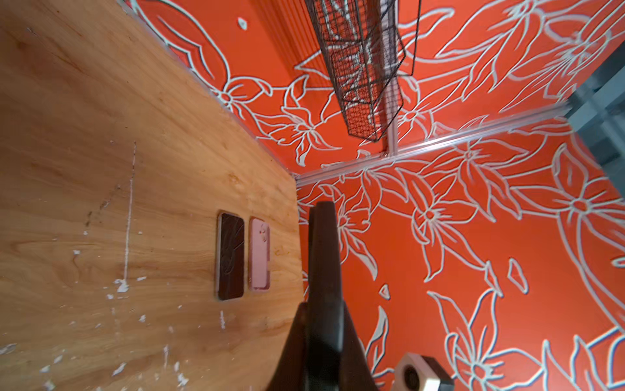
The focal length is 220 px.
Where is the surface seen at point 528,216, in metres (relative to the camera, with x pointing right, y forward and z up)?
(0.630, 0.656, -0.080)

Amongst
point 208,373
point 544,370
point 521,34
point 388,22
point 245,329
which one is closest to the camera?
point 208,373

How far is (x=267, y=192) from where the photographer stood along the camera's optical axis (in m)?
0.627

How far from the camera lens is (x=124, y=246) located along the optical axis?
0.855 ft

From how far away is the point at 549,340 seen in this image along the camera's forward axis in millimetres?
558

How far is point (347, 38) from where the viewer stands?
43.8 centimetres

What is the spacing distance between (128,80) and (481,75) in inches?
29.51

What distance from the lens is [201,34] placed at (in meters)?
0.409

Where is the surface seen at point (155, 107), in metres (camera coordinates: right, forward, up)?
(-0.253, 0.341, 0.117)

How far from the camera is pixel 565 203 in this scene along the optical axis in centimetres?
63.6

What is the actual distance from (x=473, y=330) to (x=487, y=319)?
0.047m

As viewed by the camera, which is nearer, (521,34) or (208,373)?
(208,373)

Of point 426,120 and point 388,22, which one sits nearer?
point 388,22

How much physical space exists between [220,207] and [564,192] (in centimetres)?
94.4

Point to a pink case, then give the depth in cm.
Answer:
(259,253), 52.3 cm

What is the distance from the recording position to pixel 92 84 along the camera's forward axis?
0.265 meters

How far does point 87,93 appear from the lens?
25.9 cm

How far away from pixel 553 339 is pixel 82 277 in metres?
0.942

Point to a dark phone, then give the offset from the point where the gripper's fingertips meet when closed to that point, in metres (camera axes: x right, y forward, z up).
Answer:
[230, 253], offset (-0.167, 0.328, -0.067)
